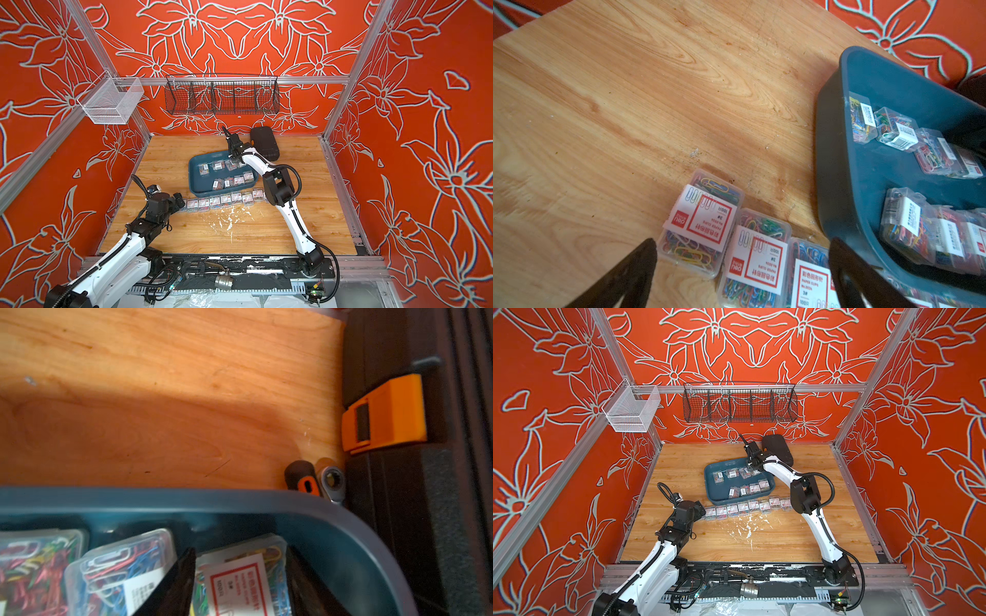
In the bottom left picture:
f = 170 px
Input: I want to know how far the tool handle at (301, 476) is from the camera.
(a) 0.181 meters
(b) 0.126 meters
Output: b
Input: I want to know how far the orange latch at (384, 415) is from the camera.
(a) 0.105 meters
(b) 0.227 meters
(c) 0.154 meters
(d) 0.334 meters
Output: a
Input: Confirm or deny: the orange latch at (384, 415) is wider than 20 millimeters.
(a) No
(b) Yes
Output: b
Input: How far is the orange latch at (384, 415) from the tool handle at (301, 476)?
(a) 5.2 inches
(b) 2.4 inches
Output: b
